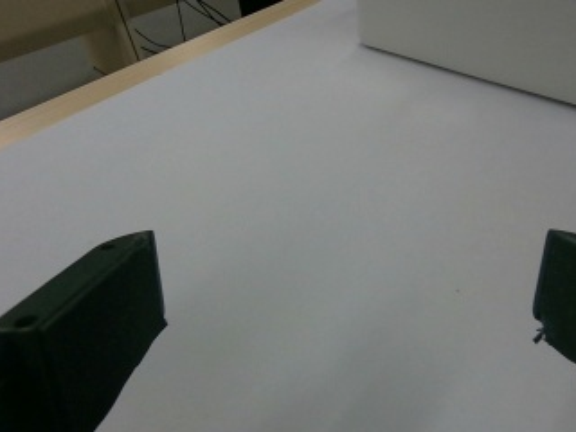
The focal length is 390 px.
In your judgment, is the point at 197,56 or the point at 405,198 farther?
the point at 197,56

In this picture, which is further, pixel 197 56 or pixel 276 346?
pixel 197 56

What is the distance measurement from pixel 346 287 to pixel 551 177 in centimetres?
17.0

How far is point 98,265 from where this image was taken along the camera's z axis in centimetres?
7.5

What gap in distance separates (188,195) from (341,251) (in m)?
0.115

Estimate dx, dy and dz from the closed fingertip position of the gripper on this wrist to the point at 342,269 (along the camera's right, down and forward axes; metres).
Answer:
(0.013, 0.023, 0.107)

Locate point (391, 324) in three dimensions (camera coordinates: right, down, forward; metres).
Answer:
(0.052, 0.055, 0.193)

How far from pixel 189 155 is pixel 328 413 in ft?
0.702

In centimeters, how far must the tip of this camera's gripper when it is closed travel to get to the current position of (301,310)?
10.1

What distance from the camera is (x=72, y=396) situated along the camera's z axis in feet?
0.210

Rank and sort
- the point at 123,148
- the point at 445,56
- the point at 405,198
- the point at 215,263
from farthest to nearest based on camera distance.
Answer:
1. the point at 445,56
2. the point at 123,148
3. the point at 405,198
4. the point at 215,263

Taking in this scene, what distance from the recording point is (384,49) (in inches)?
15.68

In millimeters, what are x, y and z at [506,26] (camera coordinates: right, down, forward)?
(177, -154, 301)

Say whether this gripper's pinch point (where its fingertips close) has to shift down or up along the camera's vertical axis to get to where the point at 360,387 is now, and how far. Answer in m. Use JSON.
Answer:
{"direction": "down", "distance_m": 0.070}

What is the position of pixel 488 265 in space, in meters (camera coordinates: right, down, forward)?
(0.113, 0.028, 0.211)

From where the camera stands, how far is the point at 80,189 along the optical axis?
0.287 meters

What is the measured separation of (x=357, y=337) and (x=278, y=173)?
0.450 feet

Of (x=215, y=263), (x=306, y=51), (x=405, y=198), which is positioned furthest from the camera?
(x=306, y=51)

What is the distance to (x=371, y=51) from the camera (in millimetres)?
416

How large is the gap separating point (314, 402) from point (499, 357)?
0.089 metres

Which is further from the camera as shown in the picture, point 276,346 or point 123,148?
point 123,148

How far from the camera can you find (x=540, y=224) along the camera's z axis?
0.228 metres

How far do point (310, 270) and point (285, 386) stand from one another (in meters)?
0.065

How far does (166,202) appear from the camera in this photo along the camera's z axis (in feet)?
0.891

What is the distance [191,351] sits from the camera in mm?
193

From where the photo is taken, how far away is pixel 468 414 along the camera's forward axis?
0.160 m

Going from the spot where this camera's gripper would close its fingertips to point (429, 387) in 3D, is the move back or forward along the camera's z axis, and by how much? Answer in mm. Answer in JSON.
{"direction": "forward", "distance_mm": 57}
